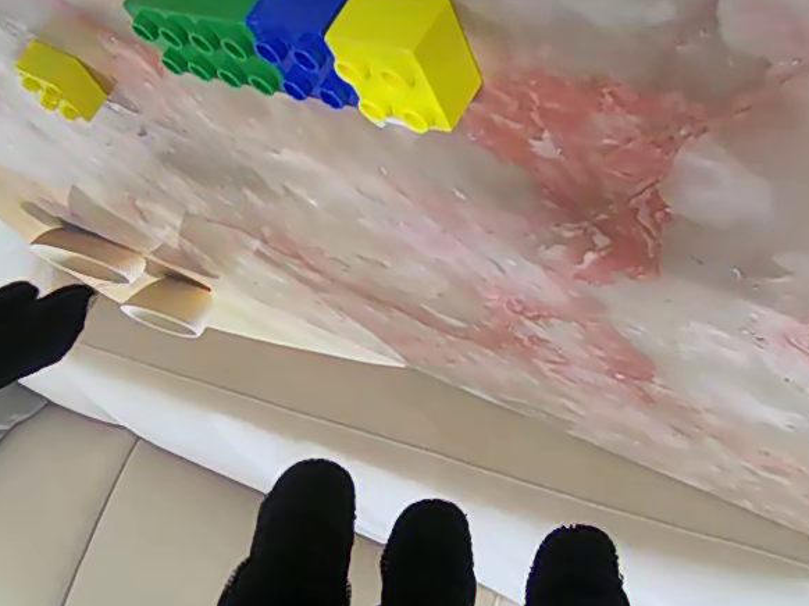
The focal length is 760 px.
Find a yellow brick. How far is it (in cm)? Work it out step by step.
Location: (398, 45)
Endpoints: (347, 81), (463, 34)
Apparent size = sqrt((463 - 347)**2 + (81 - 34)**2) = 125 px
Physical size ~ 3.4 cm
Distance from the camera = focal length * physical size / apparent size = 760 * 3.4 / 125 = 20.7 cm
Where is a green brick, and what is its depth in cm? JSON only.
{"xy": [188, 3], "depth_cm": 23.7}
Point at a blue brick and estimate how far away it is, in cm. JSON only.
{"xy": [299, 6], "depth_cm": 21.7}
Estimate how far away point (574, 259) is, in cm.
29.9
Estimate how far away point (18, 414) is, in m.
0.81
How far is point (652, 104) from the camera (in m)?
0.20
